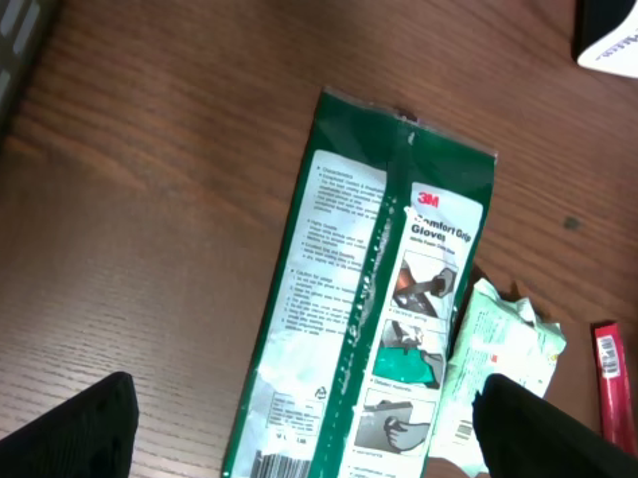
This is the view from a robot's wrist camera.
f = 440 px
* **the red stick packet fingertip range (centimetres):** 38
